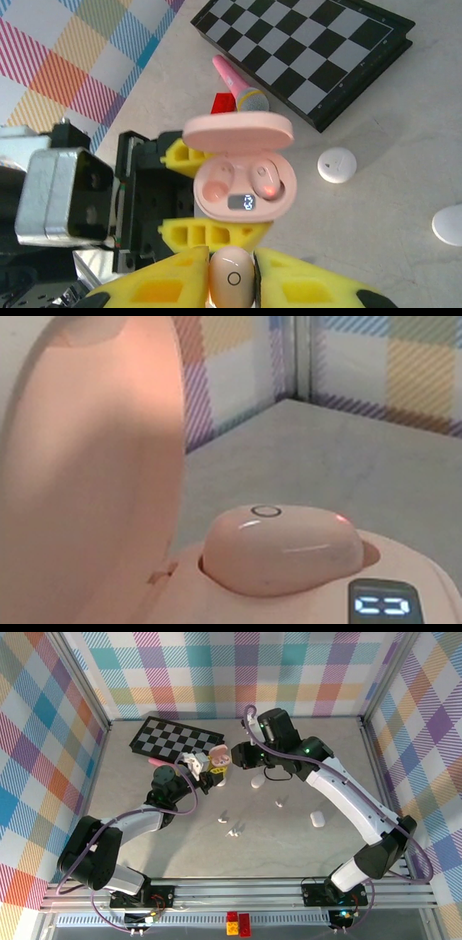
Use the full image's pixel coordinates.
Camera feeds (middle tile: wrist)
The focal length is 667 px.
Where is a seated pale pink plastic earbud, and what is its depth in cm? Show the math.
Location: (280, 547)
Edge pixels: (204, 550), (363, 550)
Span in pixels = 363 - 204 = 159 px
Actual span ≈ 2.0 cm
Distance from the camera = focal length * actual span / span in pixels = 667 * 2.0 / 159 = 8.4 cm
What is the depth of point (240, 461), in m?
0.689
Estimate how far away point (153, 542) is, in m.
0.089
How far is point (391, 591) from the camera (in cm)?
8.1
